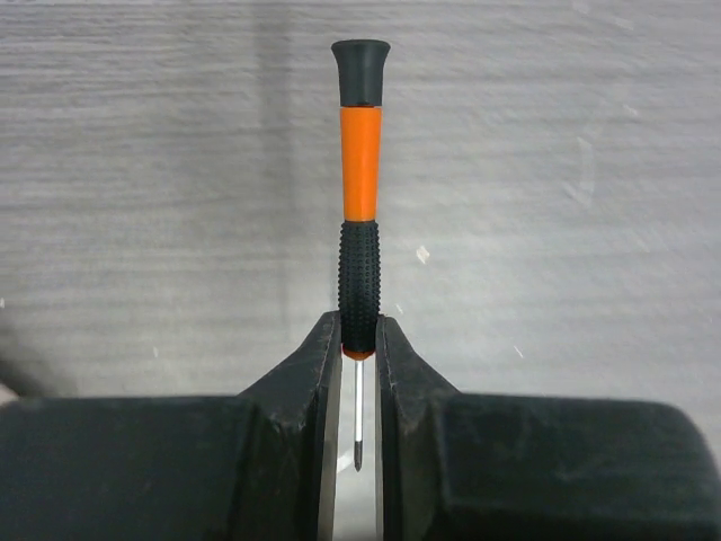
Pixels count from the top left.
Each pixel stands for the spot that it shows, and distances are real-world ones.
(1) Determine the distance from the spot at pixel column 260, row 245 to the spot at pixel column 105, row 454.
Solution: Somewhere around 164 millimetres.
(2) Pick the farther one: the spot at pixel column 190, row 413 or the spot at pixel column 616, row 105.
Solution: I'd go with the spot at pixel column 616, row 105.
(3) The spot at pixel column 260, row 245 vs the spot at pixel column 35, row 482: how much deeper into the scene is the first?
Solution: The spot at pixel column 260, row 245 sits 161 millimetres further back.
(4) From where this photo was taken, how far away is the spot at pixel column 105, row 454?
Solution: 31 millimetres.
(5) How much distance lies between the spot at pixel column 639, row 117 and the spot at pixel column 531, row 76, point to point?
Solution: approx 54 millimetres
